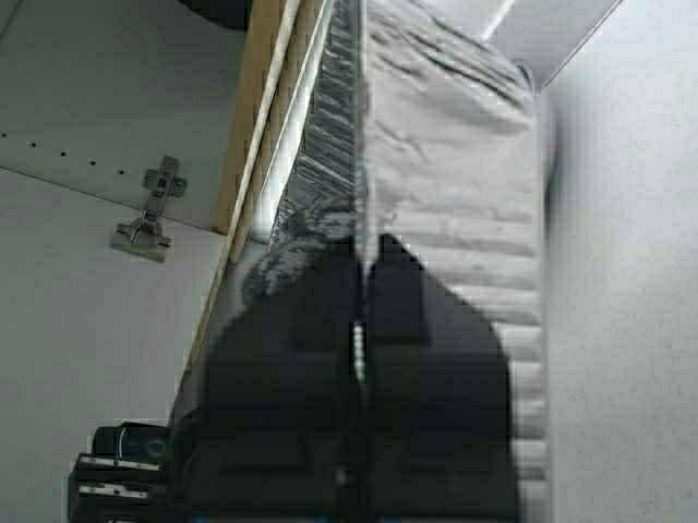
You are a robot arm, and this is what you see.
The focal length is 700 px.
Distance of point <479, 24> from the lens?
Point <479, 24> sits about 736 mm away.
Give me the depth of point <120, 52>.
Somewhere near 792 mm.
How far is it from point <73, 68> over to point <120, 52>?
It comes to 54 mm.
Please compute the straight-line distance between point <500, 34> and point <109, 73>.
431 mm
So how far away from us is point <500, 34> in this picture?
It's roughly 736 mm from the lens.
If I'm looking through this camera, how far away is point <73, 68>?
Somewhere near 771 mm.
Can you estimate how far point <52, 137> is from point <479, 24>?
Best guess: 465 mm.
